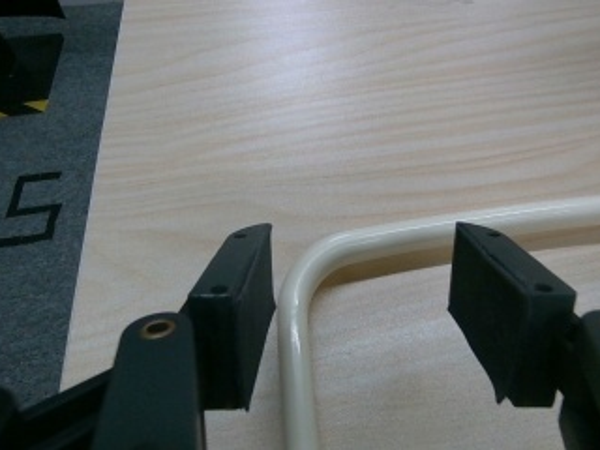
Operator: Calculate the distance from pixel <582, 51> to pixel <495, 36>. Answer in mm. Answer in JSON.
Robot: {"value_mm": 46}
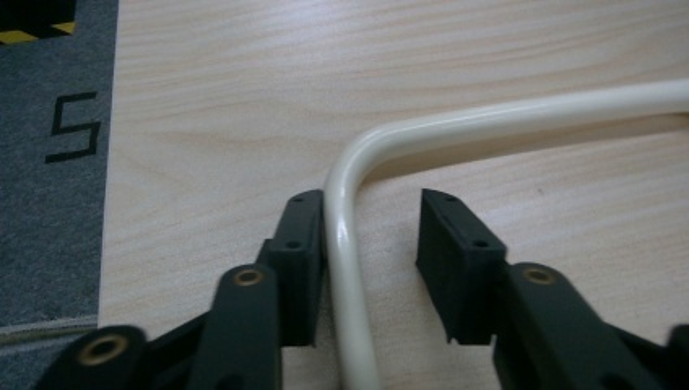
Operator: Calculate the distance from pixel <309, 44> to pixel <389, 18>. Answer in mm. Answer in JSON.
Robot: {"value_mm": 37}
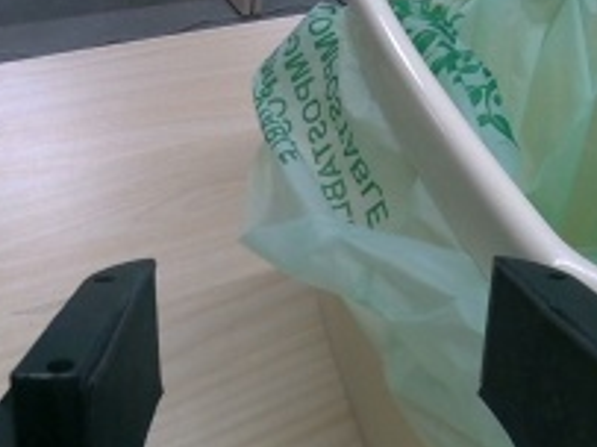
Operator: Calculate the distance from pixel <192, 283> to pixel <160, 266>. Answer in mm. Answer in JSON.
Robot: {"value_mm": 19}
